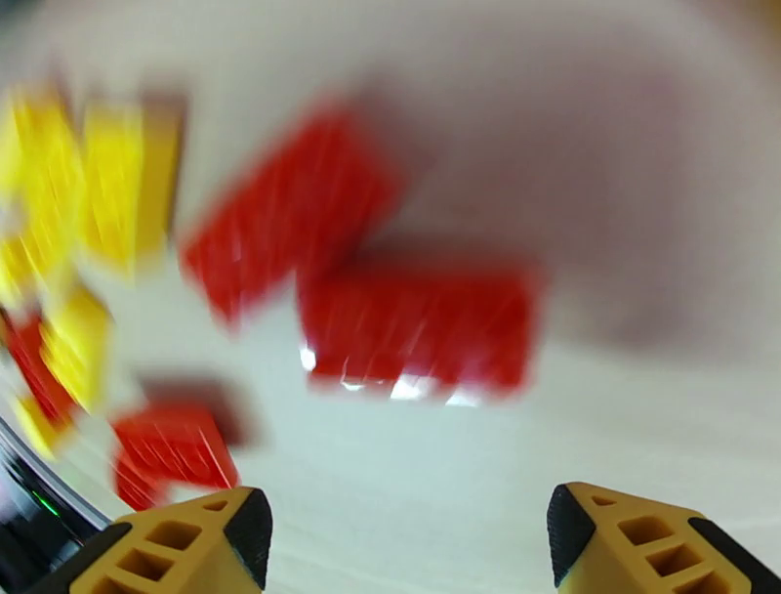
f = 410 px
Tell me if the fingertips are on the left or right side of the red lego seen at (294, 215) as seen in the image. Right.
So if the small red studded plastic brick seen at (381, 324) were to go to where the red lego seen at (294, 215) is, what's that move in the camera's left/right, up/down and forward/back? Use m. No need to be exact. 0.02 meters to the left, 0.03 meters up, 0.01 meters back.
